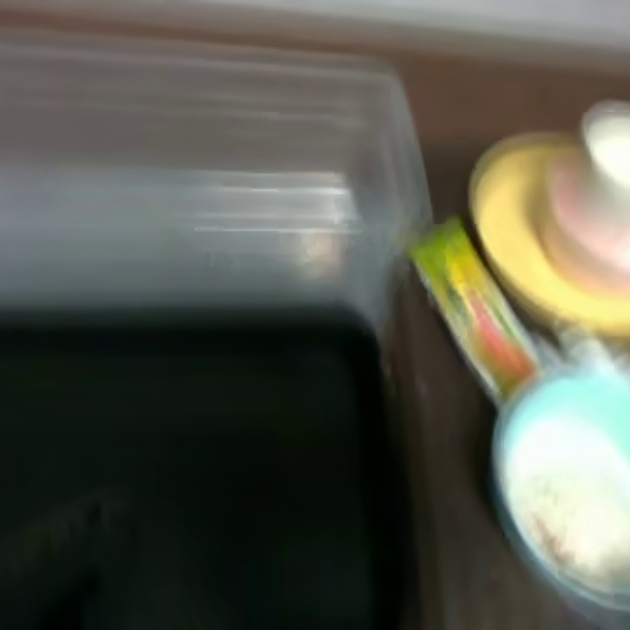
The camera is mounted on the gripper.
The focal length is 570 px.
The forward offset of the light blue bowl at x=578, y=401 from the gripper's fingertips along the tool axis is 19.8 centimeters.
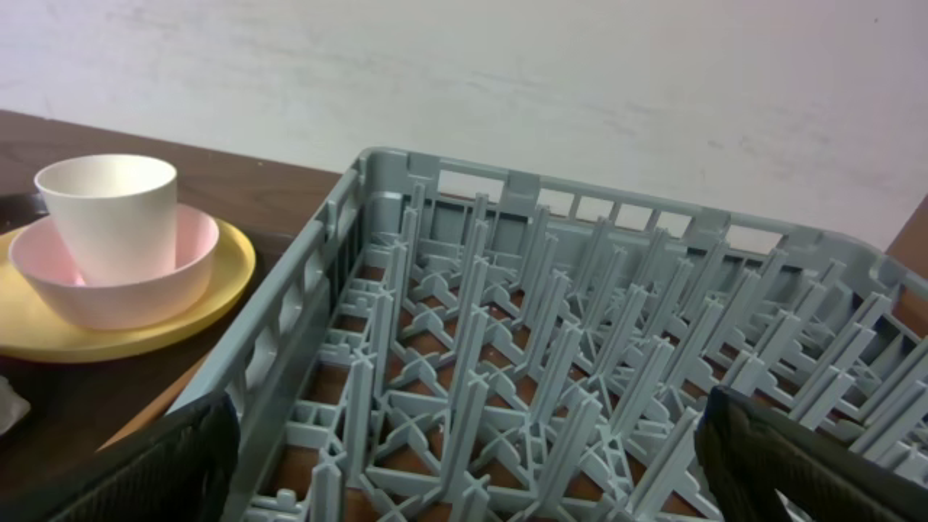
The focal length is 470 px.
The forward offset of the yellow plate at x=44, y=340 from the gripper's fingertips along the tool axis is 17.4 centimeters.
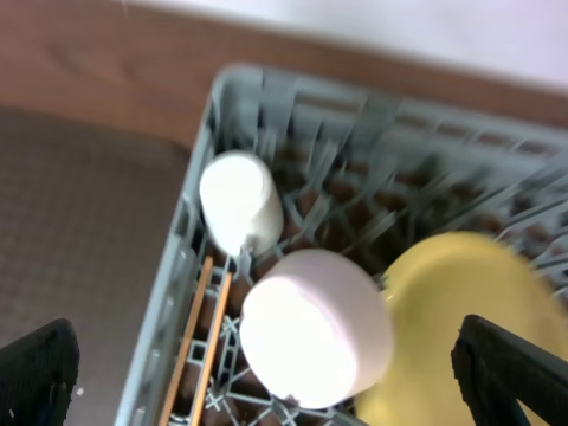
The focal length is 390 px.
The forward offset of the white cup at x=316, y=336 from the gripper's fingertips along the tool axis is 12.8 centimeters.
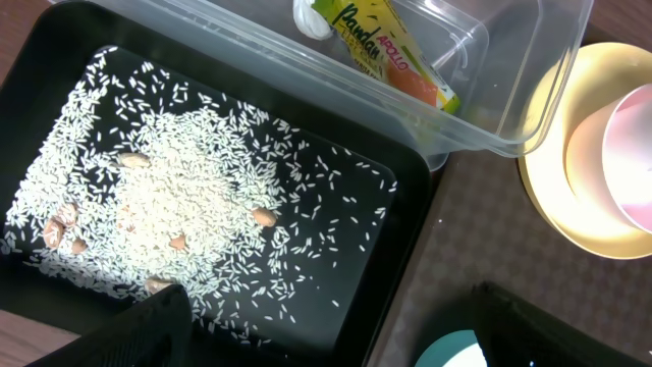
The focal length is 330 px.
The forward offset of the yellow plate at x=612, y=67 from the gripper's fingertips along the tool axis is 23.5 centimeters.
